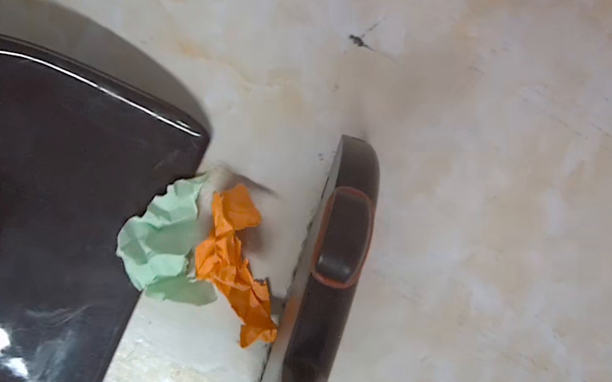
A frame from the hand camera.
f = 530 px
Is the orange wad located at (229, 254) at less than 60 cm from the camera? Return a boolean. true
What depth does the camera see the green wad located at (166, 247) at? Measure in cm. Leave out the unit. 26.6
How far is the surface at (403, 381) from where the picture was taken? Measure in cm. Leave out the unit. 30.4
